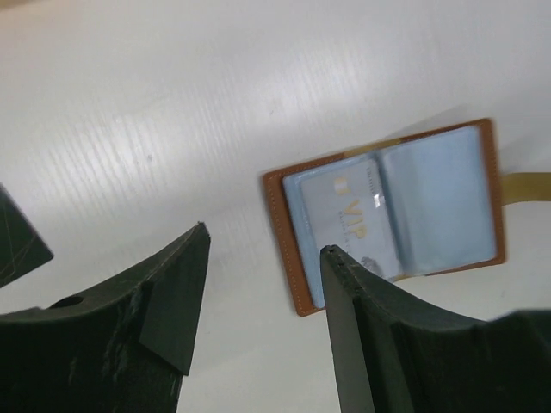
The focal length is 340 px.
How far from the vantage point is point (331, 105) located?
0.223 m

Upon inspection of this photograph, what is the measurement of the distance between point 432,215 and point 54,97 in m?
0.252

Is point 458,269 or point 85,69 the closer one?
point 85,69

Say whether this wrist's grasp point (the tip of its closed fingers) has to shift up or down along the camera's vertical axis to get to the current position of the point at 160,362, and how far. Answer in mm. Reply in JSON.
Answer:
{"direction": "down", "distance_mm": 24}

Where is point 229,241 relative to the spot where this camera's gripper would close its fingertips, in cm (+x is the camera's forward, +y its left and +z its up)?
(7.3, 2.5, -0.1)

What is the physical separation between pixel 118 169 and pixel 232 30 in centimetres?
10.8

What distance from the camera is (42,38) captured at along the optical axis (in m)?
0.184

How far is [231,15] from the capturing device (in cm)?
20.2

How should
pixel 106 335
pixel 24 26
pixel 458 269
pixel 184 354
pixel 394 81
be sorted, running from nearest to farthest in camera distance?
pixel 106 335 → pixel 184 354 → pixel 24 26 → pixel 394 81 → pixel 458 269

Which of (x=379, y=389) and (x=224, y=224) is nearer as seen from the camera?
(x=379, y=389)

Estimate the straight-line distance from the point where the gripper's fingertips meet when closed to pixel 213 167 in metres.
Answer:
0.086

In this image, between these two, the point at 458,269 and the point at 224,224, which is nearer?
the point at 224,224

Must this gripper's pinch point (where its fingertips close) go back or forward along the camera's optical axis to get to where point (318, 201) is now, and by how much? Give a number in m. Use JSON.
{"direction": "forward", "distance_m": 0.070}

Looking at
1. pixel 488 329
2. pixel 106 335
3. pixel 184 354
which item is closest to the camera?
pixel 488 329

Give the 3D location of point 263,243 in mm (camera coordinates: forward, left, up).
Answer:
(227, 9, -22)

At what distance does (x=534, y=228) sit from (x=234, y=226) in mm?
245

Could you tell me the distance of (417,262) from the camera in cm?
24.2

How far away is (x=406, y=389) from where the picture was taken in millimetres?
59

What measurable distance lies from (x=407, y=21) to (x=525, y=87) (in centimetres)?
10.9

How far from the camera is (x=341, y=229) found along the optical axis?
0.738 feet

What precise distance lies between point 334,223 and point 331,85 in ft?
0.297

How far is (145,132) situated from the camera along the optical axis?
0.202 meters

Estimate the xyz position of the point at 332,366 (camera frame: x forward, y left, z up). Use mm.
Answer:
(253, -42, -118)

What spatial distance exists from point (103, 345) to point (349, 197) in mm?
182

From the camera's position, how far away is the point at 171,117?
0.668 ft

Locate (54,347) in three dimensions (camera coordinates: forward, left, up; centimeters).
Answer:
(4.9, 3.3, -2.0)

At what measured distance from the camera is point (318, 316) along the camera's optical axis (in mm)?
244
